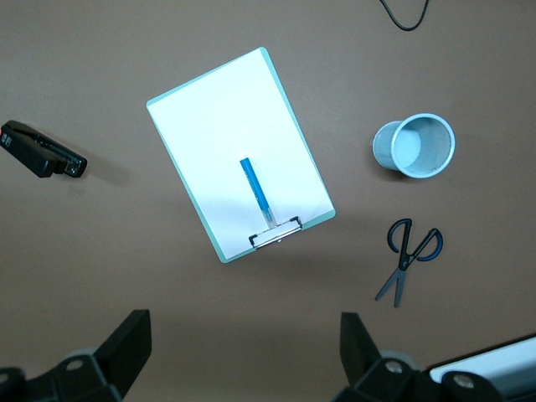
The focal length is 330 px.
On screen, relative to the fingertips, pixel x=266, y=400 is lower.
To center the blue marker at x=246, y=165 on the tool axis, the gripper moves 24 mm to the left and 77 mm up.
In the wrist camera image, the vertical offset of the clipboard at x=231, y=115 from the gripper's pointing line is 162 mm up.
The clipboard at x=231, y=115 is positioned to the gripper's left.
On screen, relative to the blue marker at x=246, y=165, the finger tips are lower.
